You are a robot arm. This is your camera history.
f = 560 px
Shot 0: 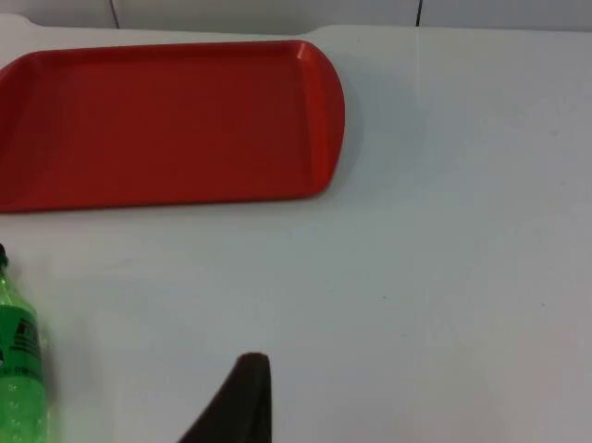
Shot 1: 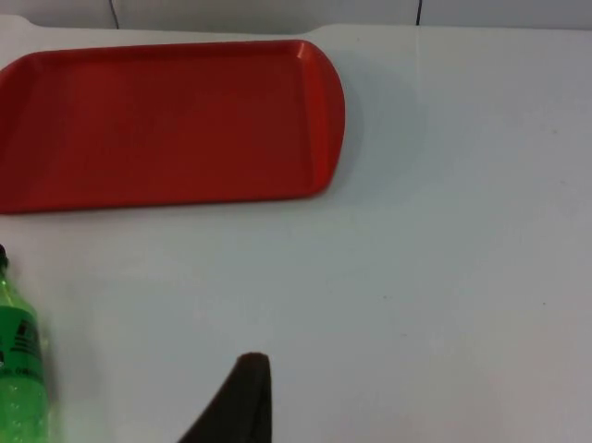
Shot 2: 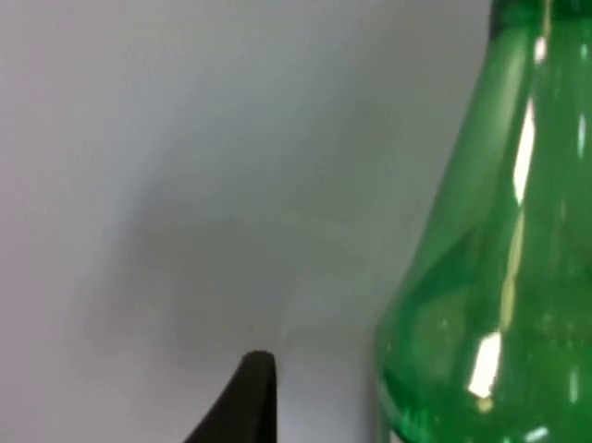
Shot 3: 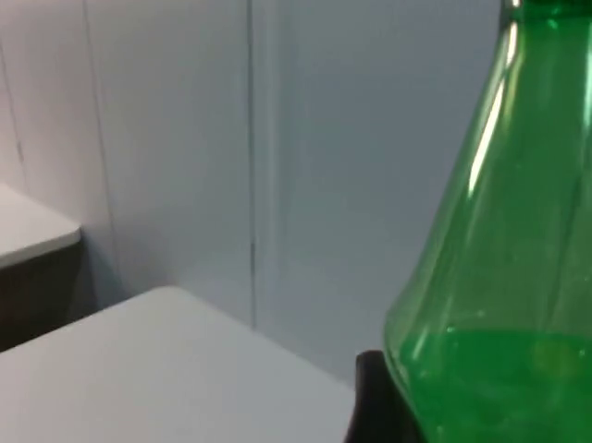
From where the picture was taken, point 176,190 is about 89.2 centimetres away.
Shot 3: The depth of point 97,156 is 103.5 centimetres.
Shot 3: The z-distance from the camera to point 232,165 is 77.6 centimetres.
